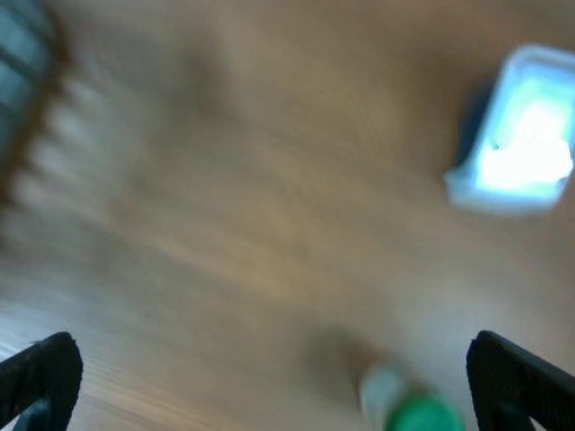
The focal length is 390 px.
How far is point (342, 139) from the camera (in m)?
0.40
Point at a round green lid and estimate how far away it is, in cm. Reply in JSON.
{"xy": [425, 413], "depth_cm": 31.8}
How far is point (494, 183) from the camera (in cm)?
36.9
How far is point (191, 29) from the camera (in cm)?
37.7
